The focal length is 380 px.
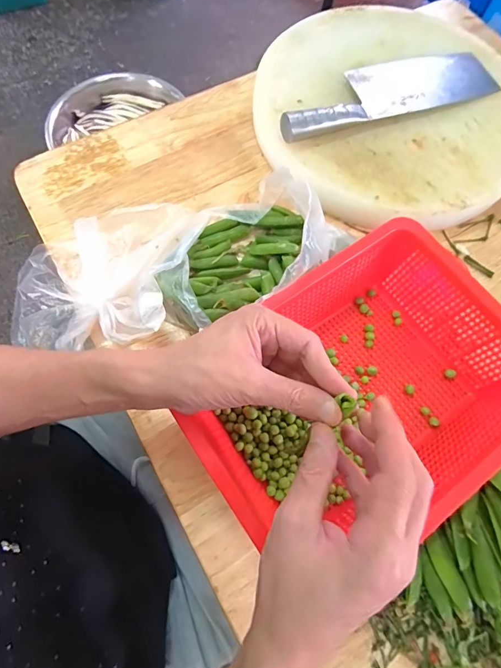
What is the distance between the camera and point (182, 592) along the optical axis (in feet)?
1.609

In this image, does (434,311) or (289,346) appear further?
(434,311)

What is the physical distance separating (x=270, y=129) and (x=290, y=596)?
475mm

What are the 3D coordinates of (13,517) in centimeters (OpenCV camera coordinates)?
(-19.7, 15.1, 31.6)

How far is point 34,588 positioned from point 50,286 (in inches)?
10.80

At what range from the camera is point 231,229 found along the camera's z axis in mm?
456

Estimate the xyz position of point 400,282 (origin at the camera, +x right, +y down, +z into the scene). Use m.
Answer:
(0.165, -0.059, 0.432)

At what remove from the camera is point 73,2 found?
1668mm

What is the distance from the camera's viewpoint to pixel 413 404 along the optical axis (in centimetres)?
41.4

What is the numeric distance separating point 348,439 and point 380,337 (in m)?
0.189

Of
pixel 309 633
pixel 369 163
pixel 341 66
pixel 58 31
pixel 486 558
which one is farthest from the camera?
pixel 58 31

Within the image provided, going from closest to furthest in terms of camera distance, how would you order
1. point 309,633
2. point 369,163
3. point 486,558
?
1. point 309,633
2. point 486,558
3. point 369,163

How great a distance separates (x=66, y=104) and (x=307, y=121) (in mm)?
1240

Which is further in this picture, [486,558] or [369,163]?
[369,163]

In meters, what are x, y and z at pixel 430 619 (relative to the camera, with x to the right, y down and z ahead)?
(0.154, 0.245, 0.352)

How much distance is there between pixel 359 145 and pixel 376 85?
0.101m

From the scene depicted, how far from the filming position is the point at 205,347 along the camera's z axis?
26.2 centimetres

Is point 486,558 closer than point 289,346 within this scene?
No

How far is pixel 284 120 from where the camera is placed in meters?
0.450

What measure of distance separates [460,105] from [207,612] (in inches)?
28.35

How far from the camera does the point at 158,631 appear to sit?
1.473ft

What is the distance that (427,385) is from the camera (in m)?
0.423

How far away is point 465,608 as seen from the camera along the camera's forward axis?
0.337 metres
